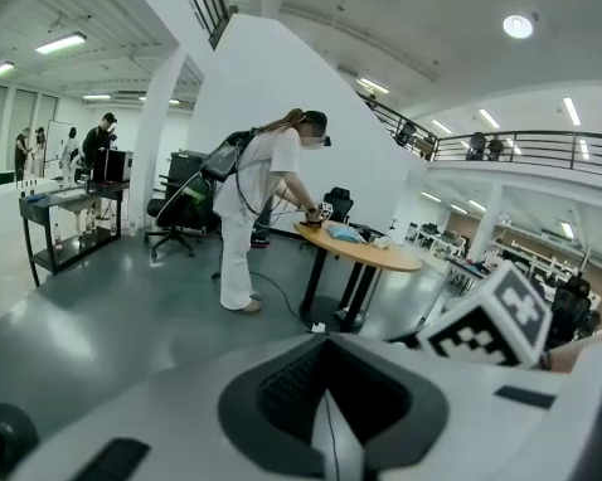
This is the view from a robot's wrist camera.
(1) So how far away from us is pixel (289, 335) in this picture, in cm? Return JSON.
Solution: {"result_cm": 134.3}
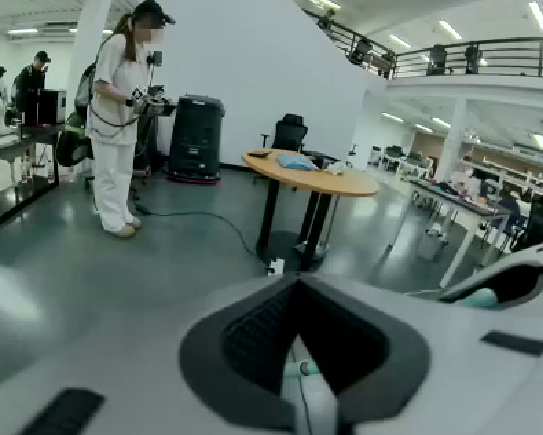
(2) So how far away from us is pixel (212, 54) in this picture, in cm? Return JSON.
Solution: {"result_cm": 232.8}
